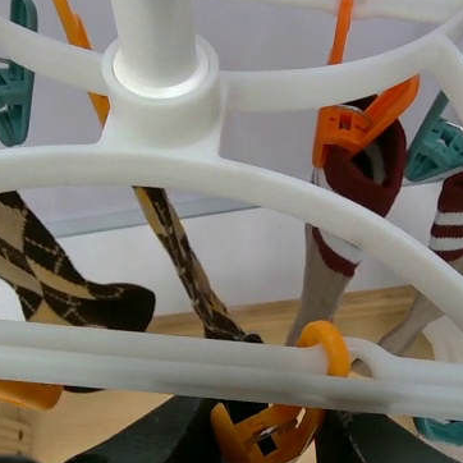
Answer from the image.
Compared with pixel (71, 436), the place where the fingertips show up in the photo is higher.
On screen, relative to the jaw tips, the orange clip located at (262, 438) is lower.
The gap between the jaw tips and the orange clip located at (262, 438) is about 4 cm.
